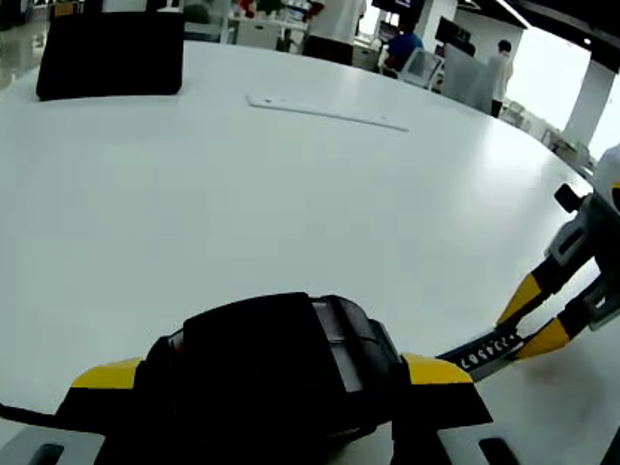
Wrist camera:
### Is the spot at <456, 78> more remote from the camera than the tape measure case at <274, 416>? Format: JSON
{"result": true}

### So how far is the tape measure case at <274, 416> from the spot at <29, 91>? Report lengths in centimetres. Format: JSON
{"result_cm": 53.6}

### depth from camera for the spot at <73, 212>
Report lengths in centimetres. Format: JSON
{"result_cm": 18.2}

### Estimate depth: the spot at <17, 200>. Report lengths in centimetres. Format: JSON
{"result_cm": 16.8}

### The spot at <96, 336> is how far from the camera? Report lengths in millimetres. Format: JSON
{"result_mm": 130}

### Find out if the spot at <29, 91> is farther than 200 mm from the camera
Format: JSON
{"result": true}

